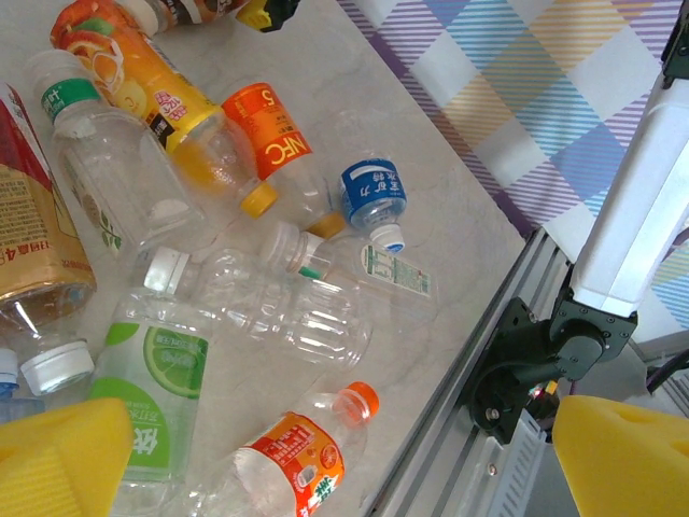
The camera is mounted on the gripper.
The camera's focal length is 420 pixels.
Under 0.42 m from my fingertips to the white cap at pixel (56, 368)? Return a boolean. true
